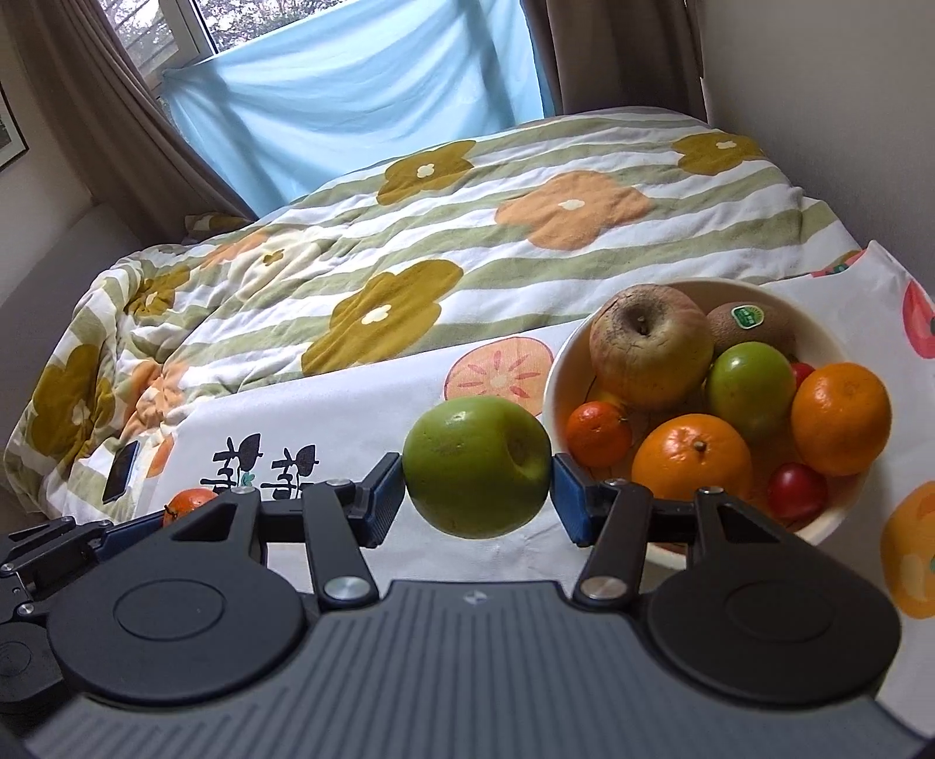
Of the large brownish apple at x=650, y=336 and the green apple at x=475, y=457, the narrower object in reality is the green apple.
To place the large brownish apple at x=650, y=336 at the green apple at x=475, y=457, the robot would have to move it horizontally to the left in the image.
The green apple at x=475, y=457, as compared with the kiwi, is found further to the left in the image.
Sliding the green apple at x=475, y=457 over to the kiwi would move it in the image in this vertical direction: up.
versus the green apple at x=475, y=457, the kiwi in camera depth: farther
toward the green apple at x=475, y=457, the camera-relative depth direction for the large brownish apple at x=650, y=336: closer
